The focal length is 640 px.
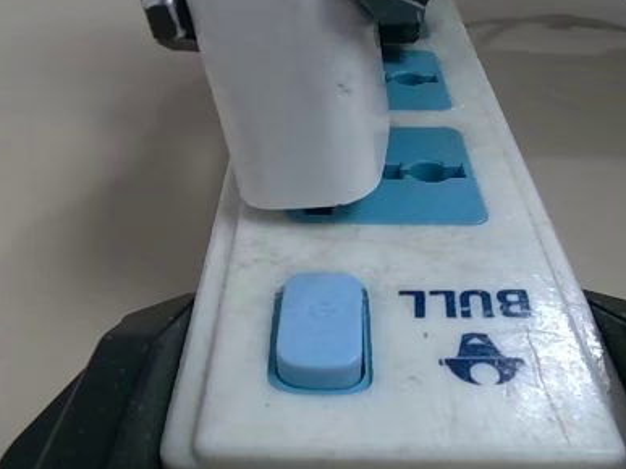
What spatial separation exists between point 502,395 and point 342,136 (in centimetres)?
4.2

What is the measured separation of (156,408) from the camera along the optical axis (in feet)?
0.242

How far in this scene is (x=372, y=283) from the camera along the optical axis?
92mm

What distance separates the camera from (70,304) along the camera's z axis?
13.6cm

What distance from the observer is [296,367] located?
77 millimetres

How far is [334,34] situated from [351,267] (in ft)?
0.108

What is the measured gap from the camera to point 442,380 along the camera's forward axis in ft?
0.258

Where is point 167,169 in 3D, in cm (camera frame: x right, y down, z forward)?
(-4.0, -1.8, 17.8)

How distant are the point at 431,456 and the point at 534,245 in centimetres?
4.2

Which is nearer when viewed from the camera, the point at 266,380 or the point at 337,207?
the point at 266,380

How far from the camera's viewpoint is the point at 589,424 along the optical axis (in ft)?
0.239

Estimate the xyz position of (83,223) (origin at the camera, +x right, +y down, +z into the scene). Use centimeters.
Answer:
(-5.6, -0.2, 15.8)

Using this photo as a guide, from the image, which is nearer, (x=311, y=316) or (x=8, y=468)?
(x=8, y=468)

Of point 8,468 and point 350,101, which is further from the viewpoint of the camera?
point 350,101

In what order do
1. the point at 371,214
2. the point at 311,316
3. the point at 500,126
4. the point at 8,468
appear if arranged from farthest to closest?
1. the point at 500,126
2. the point at 371,214
3. the point at 311,316
4. the point at 8,468

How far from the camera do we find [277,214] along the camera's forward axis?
0.338 ft

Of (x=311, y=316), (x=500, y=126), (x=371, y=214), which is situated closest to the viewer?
(x=311, y=316)

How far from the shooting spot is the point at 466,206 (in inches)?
4.17

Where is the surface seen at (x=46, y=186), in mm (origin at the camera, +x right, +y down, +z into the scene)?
(-71, -13, 171)

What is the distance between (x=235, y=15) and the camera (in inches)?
3.10

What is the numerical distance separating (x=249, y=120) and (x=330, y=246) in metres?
0.022

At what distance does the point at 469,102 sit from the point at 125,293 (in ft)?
0.280

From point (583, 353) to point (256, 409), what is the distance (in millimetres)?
42
